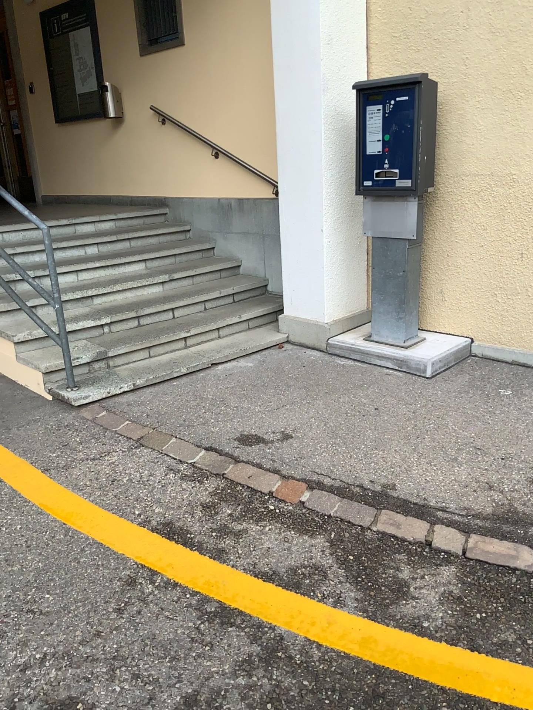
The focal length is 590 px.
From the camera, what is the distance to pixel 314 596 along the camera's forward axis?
6.76 feet

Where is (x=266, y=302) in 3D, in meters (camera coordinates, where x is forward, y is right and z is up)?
(4.88, 0.01, 0.37)

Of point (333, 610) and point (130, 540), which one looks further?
point (130, 540)

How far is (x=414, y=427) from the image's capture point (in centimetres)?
314

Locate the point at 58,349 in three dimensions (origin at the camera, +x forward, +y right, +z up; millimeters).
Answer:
(3898, -1369, -15)

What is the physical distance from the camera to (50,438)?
3.22 metres

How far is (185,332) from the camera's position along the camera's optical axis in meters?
4.35

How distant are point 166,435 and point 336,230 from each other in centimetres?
198

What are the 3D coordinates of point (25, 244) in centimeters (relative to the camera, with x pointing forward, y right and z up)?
(499, -204, 87)

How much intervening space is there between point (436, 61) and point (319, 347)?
200 cm

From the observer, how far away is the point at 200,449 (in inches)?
120

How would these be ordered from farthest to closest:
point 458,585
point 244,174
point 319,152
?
point 244,174, point 319,152, point 458,585

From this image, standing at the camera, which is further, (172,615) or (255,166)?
(255,166)

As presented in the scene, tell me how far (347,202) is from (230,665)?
10.8ft

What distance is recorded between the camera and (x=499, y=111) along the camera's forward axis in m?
3.52

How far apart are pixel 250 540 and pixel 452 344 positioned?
2.28 meters

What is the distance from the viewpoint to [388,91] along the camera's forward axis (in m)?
3.53

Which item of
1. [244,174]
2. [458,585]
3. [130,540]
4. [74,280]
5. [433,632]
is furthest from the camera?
[244,174]

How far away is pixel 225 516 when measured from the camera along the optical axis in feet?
8.27

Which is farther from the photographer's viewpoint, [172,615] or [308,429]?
[308,429]

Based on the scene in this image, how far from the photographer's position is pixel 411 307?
3.93m

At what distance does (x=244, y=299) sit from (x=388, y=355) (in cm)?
141

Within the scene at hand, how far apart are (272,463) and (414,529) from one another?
78cm
